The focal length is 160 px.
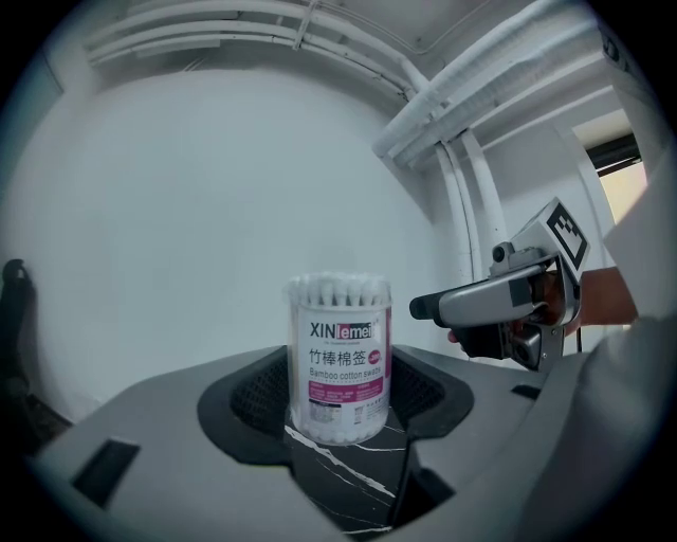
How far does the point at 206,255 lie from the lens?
0.551m

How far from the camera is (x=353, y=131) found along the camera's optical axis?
1.006 m

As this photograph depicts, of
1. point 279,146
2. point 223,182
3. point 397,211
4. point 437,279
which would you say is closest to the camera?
point 223,182

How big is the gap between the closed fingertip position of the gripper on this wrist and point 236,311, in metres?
0.646

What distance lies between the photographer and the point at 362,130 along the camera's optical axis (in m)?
1.054

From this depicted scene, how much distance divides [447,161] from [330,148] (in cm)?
82.7

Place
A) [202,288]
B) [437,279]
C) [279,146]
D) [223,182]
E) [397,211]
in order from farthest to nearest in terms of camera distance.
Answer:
[437,279]
[397,211]
[279,146]
[223,182]
[202,288]

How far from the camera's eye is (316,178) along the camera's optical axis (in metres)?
0.814

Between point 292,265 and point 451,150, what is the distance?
129.6 centimetres

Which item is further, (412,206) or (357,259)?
(412,206)

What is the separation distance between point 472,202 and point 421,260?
0.609m

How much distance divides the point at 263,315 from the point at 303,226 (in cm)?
44.7

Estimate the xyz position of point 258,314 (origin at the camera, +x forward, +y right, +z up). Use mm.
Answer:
(612, -336, -191)

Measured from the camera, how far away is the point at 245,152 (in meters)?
0.653

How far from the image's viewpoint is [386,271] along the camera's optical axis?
0.955 metres

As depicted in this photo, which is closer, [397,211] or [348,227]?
[348,227]

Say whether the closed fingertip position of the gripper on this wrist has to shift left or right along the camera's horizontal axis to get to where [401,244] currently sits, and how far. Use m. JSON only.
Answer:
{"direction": "right", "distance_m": 0.418}

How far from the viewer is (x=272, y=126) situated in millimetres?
730

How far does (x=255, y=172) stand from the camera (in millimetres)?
668

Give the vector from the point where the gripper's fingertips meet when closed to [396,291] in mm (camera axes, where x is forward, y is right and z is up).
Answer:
(862, 350, -88)

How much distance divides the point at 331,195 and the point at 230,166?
55.1 centimetres

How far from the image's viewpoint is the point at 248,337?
1.912ft

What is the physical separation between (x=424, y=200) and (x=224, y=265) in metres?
1.552

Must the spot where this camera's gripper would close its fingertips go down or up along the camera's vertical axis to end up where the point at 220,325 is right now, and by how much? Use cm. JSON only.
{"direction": "down", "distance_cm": 17.6}

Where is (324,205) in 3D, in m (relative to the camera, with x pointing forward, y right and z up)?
(0.812, -0.080, 0.337)

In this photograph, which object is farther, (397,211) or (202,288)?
(397,211)

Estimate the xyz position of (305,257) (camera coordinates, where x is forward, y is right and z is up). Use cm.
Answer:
(73.1, -15.9, 5.4)
